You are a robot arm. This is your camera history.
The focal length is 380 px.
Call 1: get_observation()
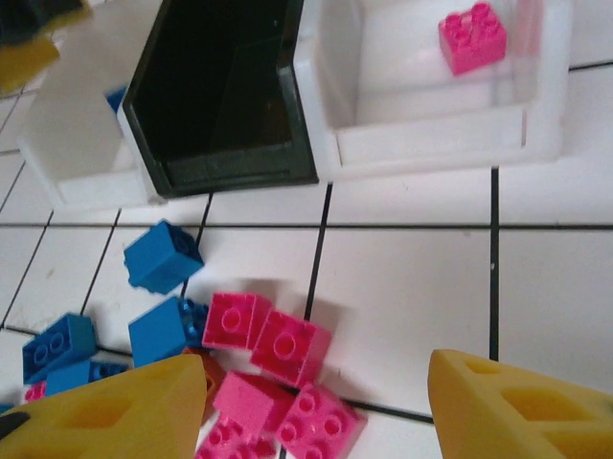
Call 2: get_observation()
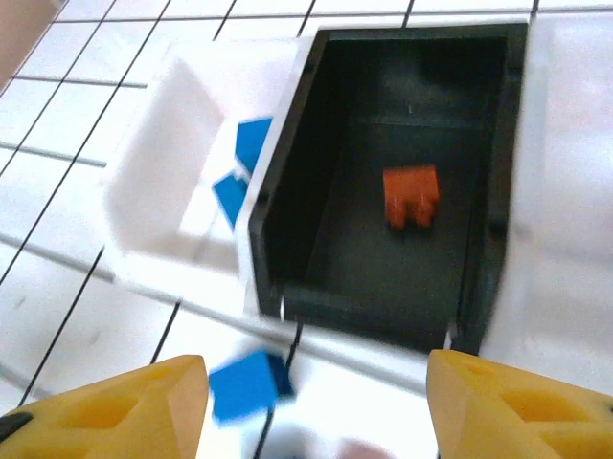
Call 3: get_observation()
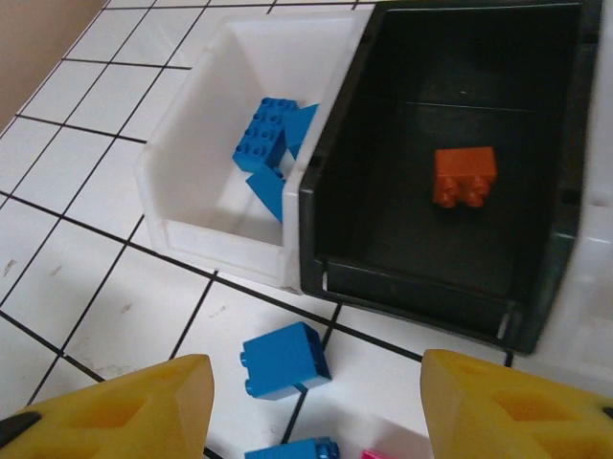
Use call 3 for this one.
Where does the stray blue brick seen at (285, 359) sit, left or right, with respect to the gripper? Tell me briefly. Left, no doubt.
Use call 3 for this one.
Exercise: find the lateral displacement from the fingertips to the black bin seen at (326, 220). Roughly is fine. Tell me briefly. 8 mm to the right, approximately.
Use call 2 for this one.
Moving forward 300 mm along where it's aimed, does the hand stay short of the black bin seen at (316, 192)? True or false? False
